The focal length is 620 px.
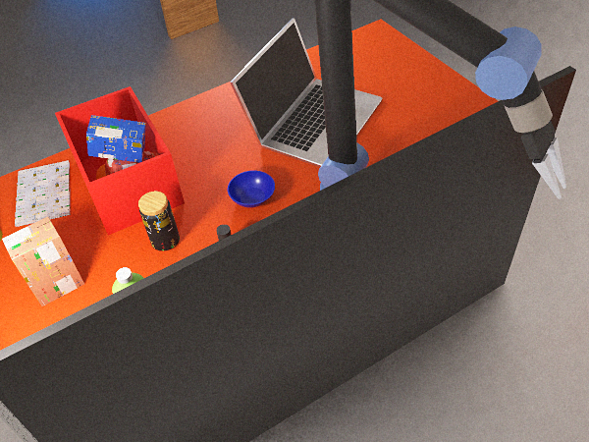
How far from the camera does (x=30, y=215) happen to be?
1539 millimetres

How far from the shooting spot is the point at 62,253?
1.31 metres

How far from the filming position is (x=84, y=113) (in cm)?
157.7

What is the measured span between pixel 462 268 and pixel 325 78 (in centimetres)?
86.5

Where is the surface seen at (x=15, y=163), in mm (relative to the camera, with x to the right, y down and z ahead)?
(-1215, -250, 2677)

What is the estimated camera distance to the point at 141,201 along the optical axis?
1.37 metres

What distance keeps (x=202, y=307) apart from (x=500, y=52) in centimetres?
73.9

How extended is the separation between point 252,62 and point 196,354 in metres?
0.74

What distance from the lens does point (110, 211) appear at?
4.754 feet

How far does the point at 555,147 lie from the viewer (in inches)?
46.30

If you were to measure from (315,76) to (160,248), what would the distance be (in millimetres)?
729

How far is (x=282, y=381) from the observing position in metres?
1.69

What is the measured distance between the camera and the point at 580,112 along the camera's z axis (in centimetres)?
268.6

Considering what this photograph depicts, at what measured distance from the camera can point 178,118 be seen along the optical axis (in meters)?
1.77

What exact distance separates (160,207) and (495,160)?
0.82m

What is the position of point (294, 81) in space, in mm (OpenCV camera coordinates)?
(-2, -394, 1746)

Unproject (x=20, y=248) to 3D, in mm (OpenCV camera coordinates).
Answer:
(-559, 55, 1257)
